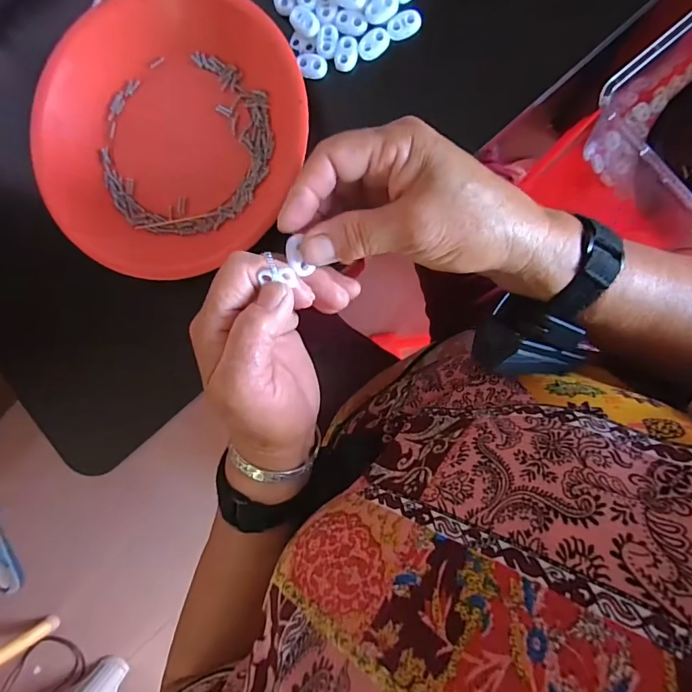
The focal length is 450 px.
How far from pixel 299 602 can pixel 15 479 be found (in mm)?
1397

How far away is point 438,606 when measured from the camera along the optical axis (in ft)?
0.622

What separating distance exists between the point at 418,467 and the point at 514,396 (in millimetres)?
69

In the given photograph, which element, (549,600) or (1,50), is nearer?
(549,600)

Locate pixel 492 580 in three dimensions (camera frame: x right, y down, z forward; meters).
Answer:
(0.060, 0.095, 0.185)

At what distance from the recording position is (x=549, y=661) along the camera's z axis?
0.157 m

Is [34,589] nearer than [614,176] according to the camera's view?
No

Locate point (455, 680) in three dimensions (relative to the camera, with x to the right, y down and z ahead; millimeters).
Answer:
(40, 121, 168)

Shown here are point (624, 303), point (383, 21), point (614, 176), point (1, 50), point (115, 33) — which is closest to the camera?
point (624, 303)

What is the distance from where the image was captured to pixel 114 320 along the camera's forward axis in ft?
1.612

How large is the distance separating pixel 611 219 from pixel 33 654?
167.1 centimetres

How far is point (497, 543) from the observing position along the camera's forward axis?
0.634ft

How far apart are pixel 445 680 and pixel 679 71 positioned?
656 mm

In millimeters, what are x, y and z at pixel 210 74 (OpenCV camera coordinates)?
(-96, -194, 311)

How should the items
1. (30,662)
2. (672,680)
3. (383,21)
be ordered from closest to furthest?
1. (672,680)
2. (383,21)
3. (30,662)

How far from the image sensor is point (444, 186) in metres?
0.200

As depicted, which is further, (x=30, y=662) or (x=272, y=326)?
(x=30, y=662)

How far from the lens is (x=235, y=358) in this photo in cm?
21.1

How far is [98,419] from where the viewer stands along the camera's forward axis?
0.508m

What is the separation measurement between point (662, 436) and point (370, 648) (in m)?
0.153

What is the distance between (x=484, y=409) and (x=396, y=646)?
13.0 cm

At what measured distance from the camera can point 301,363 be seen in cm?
27.8

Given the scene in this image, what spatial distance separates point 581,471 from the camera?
0.631ft
